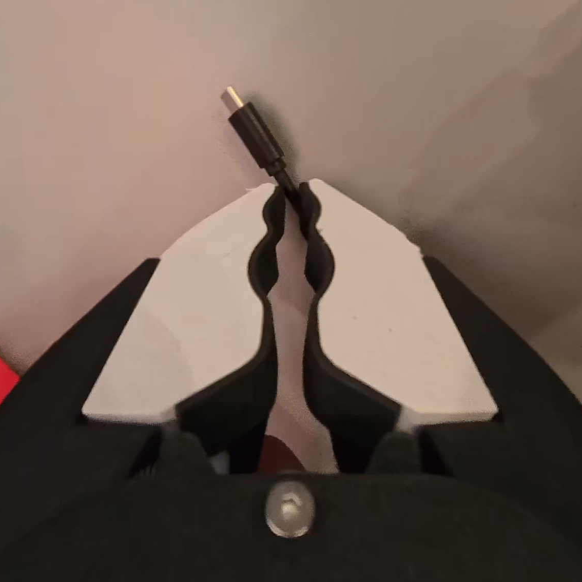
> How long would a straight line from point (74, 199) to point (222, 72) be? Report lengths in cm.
approximately 8.3 cm
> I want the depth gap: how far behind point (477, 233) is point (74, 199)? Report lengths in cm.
approximately 3.4 cm
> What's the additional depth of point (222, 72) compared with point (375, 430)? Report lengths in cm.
approximately 6.2 cm
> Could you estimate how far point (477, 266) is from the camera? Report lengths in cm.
approximately 13.7 cm
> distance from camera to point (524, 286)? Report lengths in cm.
approximately 13.5 cm
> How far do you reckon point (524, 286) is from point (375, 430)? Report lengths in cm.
approximately 9.2 cm
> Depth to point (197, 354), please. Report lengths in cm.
approximately 7.5 cm
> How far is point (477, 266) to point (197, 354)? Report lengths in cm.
approximately 10.1 cm
